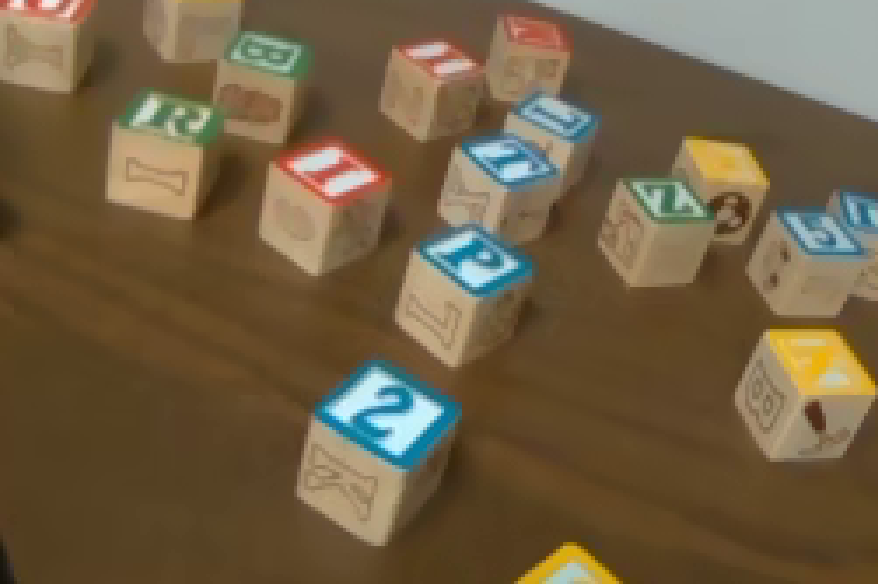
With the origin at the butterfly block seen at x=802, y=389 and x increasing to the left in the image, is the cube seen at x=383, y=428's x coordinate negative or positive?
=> positive
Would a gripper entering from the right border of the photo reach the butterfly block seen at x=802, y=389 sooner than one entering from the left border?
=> yes
